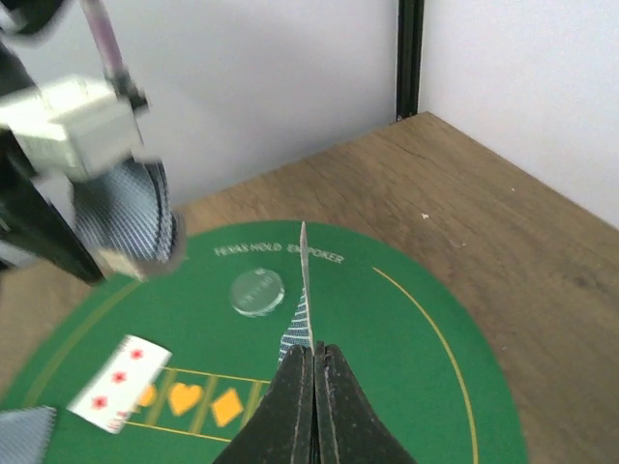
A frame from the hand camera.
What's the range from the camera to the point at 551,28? I'd say 0.41 metres.
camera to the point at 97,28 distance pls Estimated at 0.18 metres.
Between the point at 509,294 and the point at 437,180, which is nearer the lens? Pretty sure it's the point at 509,294.
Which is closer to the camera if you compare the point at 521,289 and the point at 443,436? It looks like the point at 443,436 is nearer.
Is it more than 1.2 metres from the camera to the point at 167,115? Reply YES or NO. NO.
